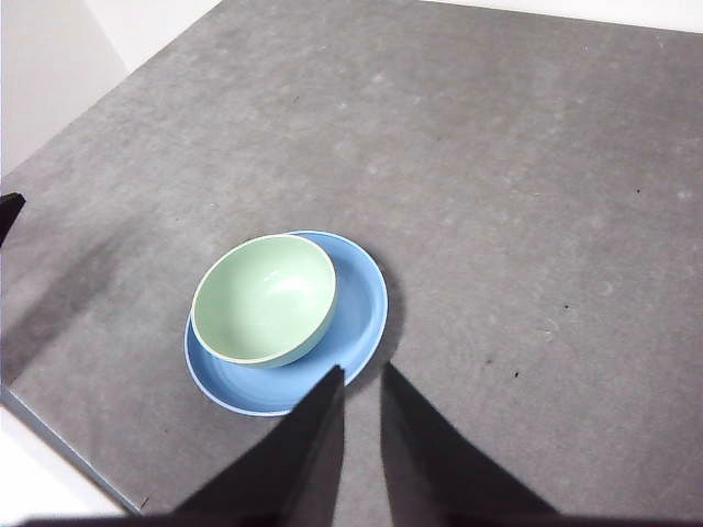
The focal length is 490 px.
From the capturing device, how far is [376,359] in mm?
456

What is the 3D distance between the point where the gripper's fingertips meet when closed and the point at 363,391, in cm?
32.9

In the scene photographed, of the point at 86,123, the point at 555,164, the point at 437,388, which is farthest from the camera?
the point at 86,123

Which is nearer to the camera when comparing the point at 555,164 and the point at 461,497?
the point at 461,497

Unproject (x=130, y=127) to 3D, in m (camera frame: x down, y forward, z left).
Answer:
(-0.204, 0.757, 0.350)

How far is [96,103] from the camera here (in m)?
0.820

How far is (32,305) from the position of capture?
57.8cm

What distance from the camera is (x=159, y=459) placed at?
44.1 centimetres

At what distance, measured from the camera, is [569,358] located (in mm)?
421

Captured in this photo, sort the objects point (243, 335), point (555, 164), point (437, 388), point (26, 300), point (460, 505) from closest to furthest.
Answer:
point (460, 505), point (437, 388), point (243, 335), point (555, 164), point (26, 300)

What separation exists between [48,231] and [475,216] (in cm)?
54.3

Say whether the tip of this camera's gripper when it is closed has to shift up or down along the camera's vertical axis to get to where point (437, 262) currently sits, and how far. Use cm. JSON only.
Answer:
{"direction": "up", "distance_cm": 2.9}

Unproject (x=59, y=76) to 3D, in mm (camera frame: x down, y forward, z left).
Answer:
(-461, 1231, 745)

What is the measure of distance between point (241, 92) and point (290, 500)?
76.3 cm

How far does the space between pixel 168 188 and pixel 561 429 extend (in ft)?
1.774

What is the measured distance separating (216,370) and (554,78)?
21.05 inches

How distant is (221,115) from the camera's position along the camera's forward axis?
729 mm

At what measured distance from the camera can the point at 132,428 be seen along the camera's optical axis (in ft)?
1.522

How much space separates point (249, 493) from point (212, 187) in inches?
24.05

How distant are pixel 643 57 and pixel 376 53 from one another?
35.7cm

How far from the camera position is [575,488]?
1.198 ft

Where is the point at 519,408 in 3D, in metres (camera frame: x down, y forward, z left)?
(0.120, 0.405, -0.129)

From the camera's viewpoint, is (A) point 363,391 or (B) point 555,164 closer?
(A) point 363,391

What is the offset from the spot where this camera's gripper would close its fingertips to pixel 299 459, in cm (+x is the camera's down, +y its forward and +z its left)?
(0.2, -4.4, 1.1)

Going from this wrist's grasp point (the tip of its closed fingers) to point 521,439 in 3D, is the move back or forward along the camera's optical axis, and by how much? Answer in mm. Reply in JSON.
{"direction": "forward", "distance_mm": 268}

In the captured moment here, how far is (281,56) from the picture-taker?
0.792 m
